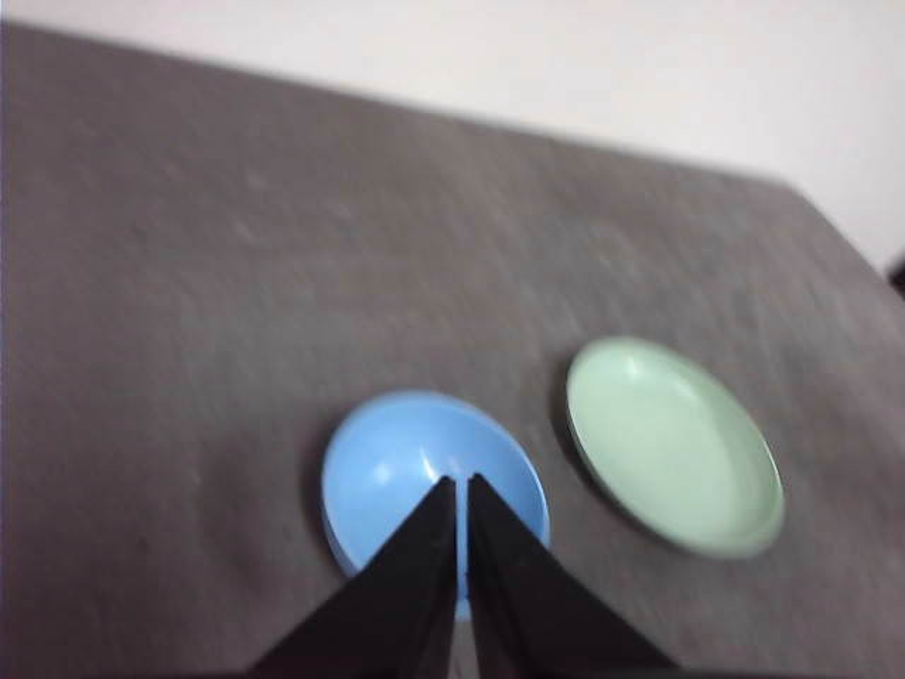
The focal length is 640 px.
The left/right displacement of the bowl at (412,474) relative to the tool tip is 0.033m to the left.
Seen from the camera, the bowl at (412,474) lies at a depth of 0.409m.
